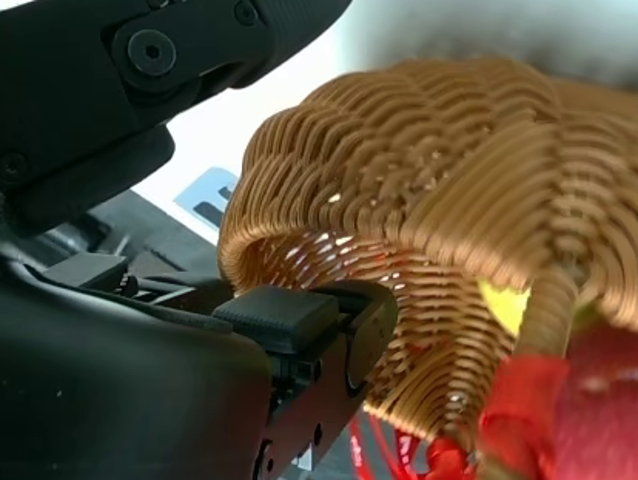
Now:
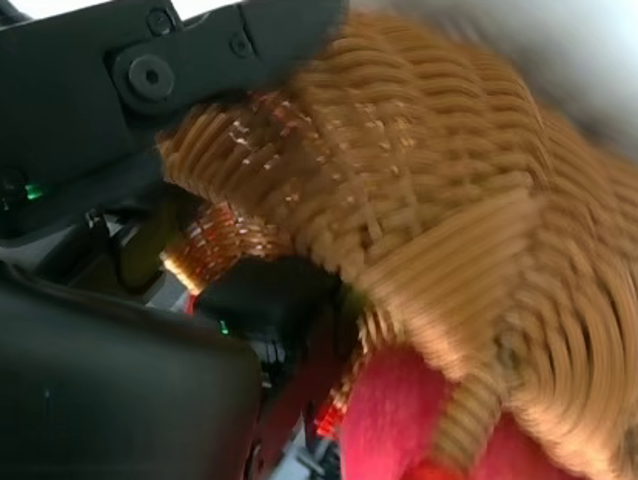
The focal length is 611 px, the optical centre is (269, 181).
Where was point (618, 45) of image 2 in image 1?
out of view
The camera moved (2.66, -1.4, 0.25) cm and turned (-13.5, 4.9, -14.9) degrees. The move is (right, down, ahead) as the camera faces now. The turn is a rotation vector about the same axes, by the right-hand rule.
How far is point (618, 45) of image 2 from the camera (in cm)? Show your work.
In image 1: out of view, so can't triangulate
Estimated depth ≈ 14.8 cm
